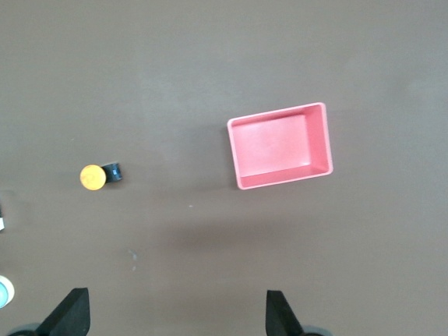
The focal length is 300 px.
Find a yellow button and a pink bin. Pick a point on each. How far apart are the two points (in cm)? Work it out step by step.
Yellow button: pixel (93, 178), depth ≈ 46.1 cm
Pink bin: pixel (280, 146), depth ≈ 51.8 cm
Difference across the image ≈ 30.7 cm
Depth difference = 51.8 - 46.1 = 5.7 cm
Total distance = sqrt(difference across the image^2 + depth difference^2) = sqrt(30.7^2 + 5.7^2) = 31.2 cm
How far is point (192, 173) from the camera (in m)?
0.531
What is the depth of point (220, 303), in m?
0.569
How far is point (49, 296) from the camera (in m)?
0.578
